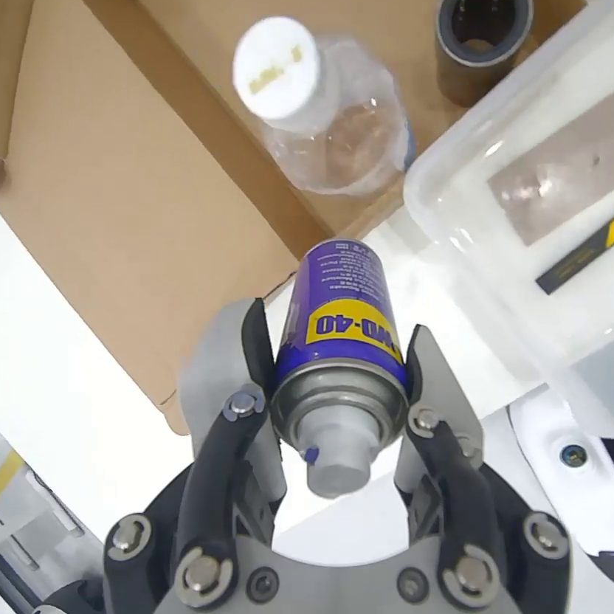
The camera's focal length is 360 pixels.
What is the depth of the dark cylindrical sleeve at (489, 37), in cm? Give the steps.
Physical size ≈ 4.8 cm
Endpoints: (435, 26), (523, 45)
Size in pixels = √((523 - 435)² + (45 - 26)²) = 90 px
Distance = focal length × physical size / size in pixels = 360 × 4.8 / 90 = 19.2 cm
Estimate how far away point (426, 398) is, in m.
0.102
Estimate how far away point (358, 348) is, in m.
0.108
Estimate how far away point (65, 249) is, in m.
0.357
